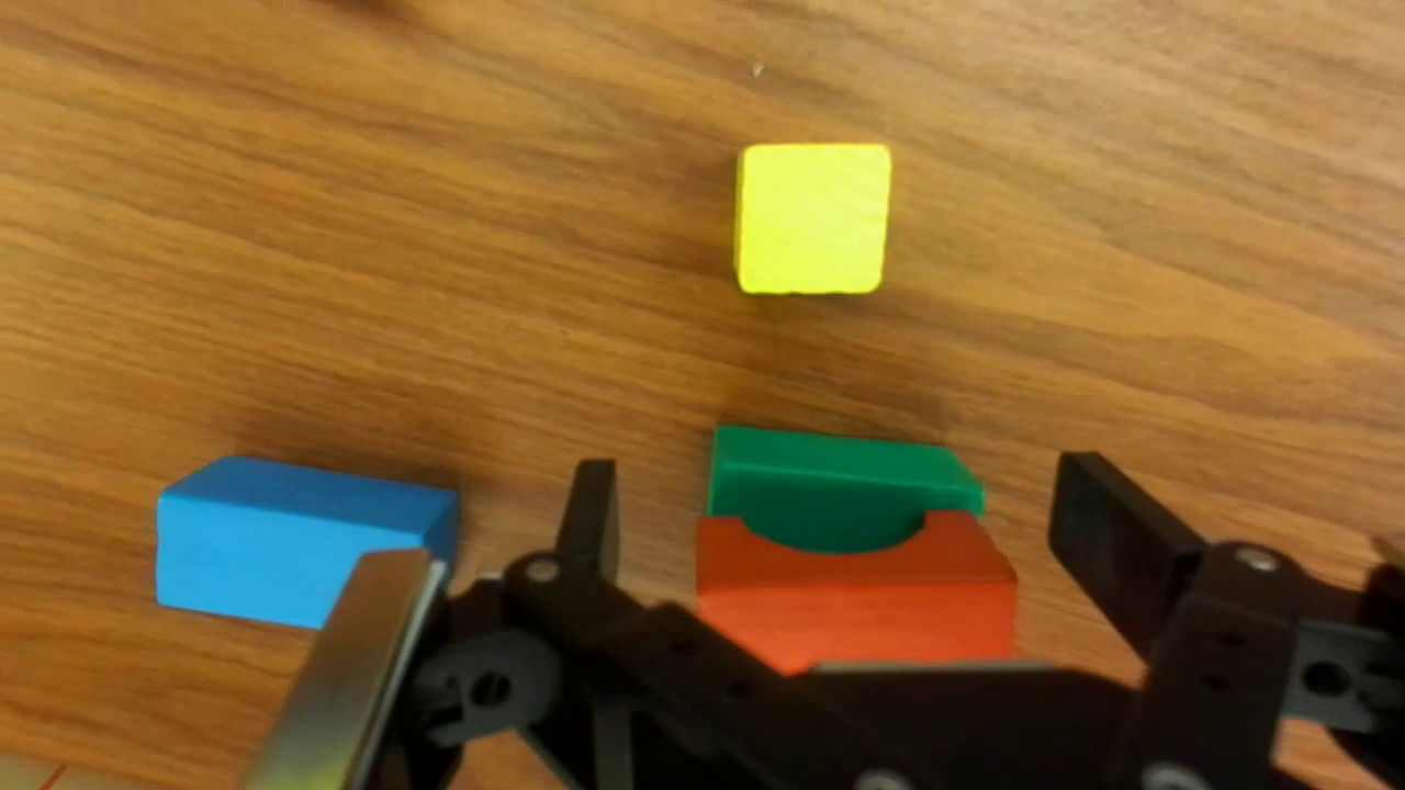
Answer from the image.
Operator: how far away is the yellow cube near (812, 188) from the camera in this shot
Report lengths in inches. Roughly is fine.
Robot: That's 6 in.
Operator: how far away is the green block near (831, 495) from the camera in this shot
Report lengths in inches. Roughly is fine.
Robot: That's 7 in.
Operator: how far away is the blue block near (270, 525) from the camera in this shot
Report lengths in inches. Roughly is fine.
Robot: That's 7 in.
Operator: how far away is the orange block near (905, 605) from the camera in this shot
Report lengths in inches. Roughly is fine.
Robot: That's 6 in.
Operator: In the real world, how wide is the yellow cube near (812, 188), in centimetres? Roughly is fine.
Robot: Roughly 3 cm.
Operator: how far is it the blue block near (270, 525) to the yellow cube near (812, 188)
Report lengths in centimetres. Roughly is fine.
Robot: Approximately 14 cm.
